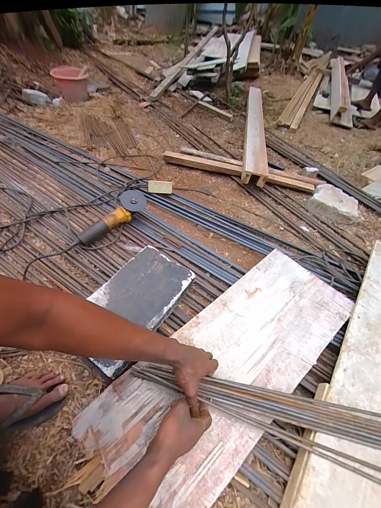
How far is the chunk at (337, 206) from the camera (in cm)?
111.0
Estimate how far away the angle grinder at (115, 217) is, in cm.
82.9
